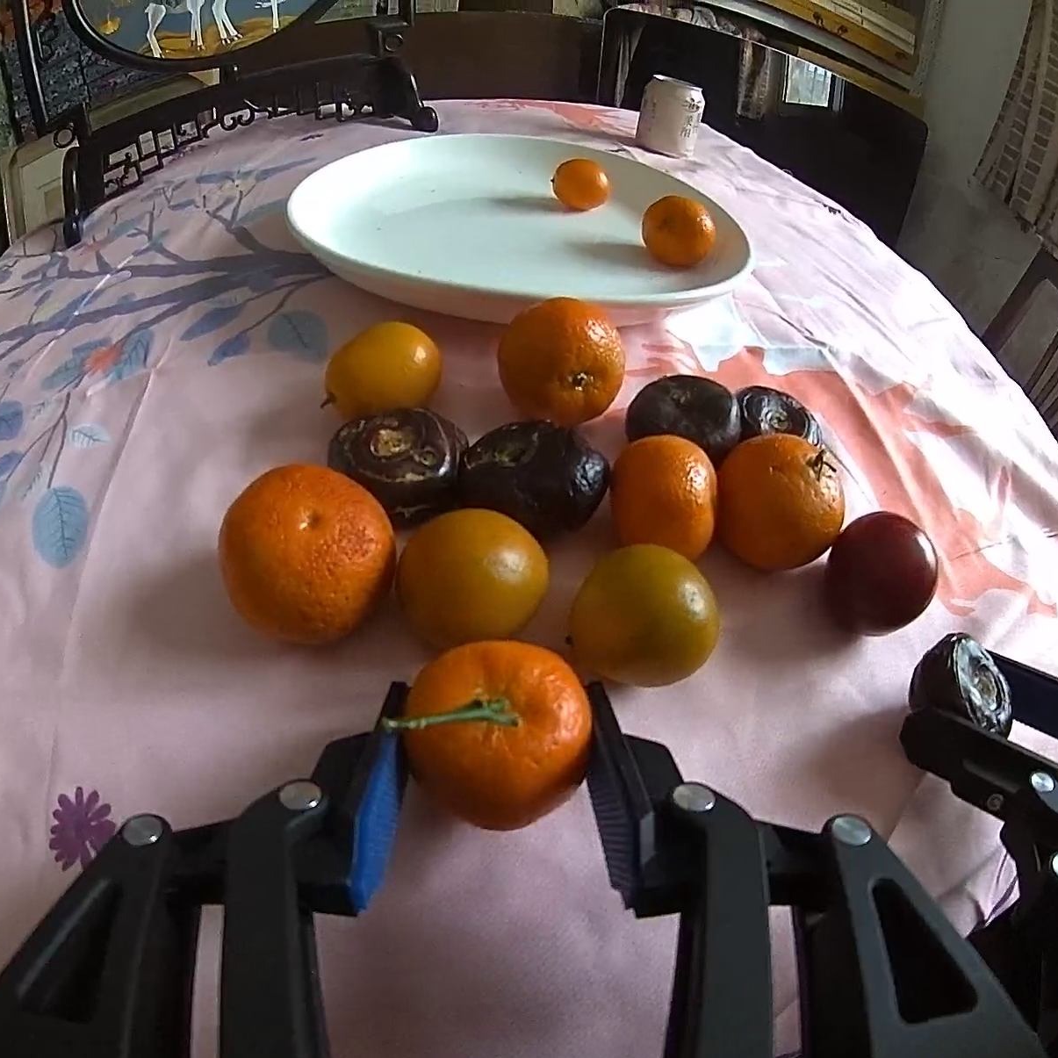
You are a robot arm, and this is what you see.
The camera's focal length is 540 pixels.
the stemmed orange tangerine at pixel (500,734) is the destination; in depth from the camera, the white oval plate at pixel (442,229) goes closer
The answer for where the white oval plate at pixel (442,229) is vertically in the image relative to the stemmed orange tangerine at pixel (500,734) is up.
